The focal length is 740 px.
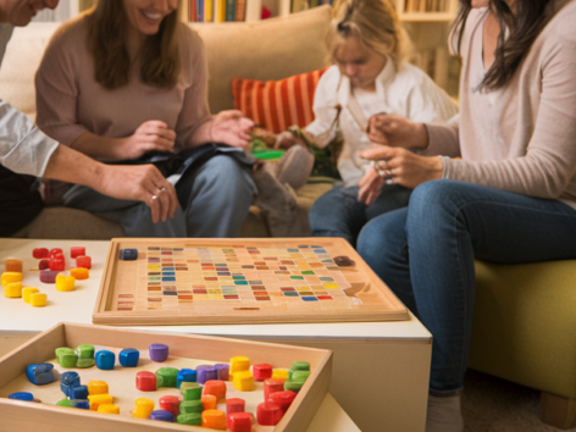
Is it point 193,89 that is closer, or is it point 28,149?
point 28,149

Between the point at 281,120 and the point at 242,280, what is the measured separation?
1.14 metres

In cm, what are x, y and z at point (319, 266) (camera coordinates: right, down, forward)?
(5, 8, 125)

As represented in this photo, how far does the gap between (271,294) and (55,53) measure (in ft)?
3.27

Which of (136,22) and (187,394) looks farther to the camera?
(136,22)

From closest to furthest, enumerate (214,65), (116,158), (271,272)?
(271,272), (116,158), (214,65)

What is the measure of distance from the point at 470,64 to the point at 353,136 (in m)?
0.54

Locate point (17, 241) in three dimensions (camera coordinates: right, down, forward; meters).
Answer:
(-0.51, 0.05, 1.34)

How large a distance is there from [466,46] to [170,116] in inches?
28.6

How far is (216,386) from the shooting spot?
86 centimetres

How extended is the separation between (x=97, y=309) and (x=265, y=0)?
2993 millimetres

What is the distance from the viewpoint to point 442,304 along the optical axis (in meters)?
1.41

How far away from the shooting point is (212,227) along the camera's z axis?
67.3 inches

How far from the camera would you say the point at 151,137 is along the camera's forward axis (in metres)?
1.67

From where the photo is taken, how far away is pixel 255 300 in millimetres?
1080

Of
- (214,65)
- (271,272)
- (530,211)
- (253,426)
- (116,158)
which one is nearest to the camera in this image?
(253,426)

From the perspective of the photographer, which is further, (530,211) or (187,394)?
(530,211)

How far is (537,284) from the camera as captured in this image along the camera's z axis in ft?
4.95

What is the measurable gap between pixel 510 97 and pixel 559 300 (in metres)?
0.40

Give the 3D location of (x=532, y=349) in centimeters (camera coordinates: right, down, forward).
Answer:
(47, 26, 154)

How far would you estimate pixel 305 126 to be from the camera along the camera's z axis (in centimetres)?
223

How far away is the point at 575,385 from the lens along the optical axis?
1522 millimetres

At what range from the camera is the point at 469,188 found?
141 cm
